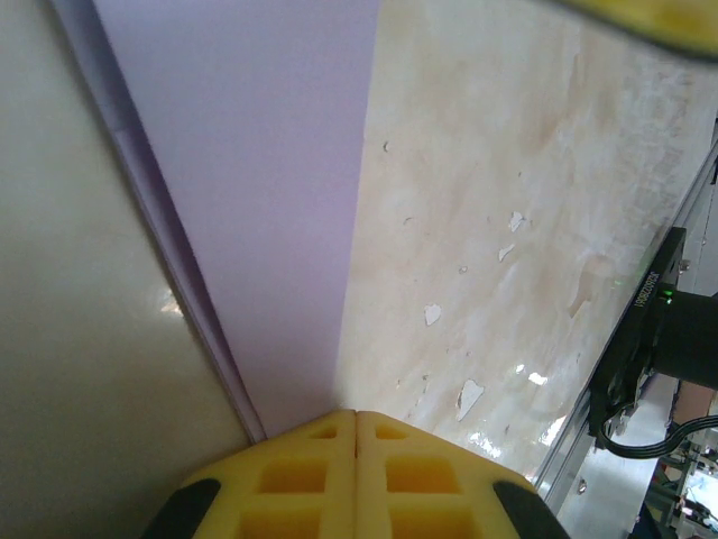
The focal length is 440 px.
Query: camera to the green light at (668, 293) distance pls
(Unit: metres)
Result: Somewhere near 0.31 metres.
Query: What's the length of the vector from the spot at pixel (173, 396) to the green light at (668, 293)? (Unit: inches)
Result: About 14 inches, straight-line.
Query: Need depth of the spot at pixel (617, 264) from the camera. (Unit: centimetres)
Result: Estimated at 25 centimetres.
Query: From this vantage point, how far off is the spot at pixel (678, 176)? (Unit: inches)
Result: About 13 inches.
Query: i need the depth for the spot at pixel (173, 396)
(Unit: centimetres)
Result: The spot at pixel (173, 396) sits about 6 centimetres away.
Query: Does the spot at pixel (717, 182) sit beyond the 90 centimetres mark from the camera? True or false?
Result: False.
